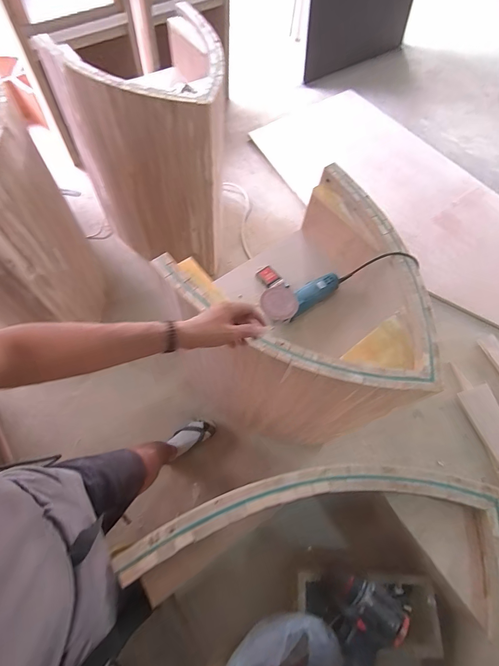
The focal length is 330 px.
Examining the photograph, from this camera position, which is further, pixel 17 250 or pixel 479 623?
pixel 17 250

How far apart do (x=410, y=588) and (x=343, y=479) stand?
0.907 feet

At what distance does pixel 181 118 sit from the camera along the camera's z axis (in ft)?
3.73

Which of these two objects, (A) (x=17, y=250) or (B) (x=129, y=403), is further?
(B) (x=129, y=403)

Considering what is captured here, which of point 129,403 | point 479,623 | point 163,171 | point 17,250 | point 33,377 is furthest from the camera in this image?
point 129,403

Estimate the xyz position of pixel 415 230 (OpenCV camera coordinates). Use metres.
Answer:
(1.119, -0.686, 2.232)

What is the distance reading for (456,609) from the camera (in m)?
0.59

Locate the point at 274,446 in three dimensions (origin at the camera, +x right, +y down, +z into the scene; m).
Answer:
(0.110, 0.495, 1.430)

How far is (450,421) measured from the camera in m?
1.67

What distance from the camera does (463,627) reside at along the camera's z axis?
565 millimetres

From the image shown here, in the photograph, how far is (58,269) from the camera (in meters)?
1.25

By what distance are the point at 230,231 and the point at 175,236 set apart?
0.63 metres

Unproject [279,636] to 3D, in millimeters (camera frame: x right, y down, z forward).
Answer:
(48, 488, 521)

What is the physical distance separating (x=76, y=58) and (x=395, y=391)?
59.70 inches

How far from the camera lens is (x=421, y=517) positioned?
597 mm

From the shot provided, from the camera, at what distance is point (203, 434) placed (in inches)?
56.01

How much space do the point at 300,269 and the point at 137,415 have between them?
101.9cm

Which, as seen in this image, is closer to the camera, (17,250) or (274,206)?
(17,250)

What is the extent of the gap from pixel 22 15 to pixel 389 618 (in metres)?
2.94

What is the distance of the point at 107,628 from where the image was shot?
1.552 ft

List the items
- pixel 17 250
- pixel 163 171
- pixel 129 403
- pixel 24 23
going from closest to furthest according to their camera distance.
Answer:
pixel 17 250 → pixel 163 171 → pixel 129 403 → pixel 24 23

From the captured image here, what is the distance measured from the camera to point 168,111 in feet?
3.67

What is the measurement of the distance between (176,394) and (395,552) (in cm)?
109.3
